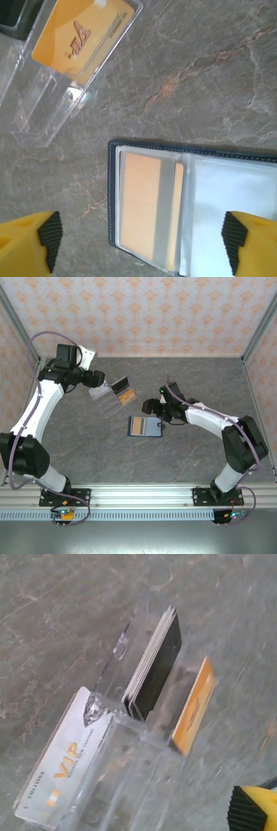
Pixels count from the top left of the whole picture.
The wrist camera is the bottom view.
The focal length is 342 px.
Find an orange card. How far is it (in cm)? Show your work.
Position in the image: (193, 705)
Edges: (178, 749), (211, 665)
Apparent size = √((211 - 178)² + (749 - 665)²) = 90 px
Real size ≈ 8.8 cm
Depth = focal length × real size / apparent size = 342 × 8.8 / 90 = 33.4 cm
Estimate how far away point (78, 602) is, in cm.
39.0
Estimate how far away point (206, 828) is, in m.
0.314
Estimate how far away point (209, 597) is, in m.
0.396
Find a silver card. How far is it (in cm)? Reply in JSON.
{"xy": [63, 766], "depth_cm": 23.3}
